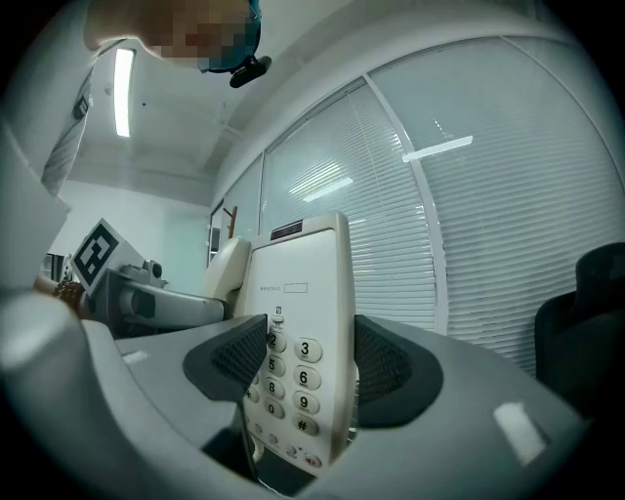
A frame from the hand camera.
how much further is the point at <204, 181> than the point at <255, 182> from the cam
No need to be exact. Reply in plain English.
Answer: That's about 1.3 metres.
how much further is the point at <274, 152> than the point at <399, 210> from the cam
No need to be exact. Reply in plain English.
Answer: That's about 0.8 metres.
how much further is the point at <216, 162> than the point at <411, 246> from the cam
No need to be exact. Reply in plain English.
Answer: That's about 2.2 metres.
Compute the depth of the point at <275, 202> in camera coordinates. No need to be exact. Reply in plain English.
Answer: I'd estimate 1.2 metres.
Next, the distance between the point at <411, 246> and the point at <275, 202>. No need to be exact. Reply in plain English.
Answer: roughly 1.0 metres
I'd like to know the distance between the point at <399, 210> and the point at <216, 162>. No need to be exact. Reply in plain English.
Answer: About 3.8 metres.
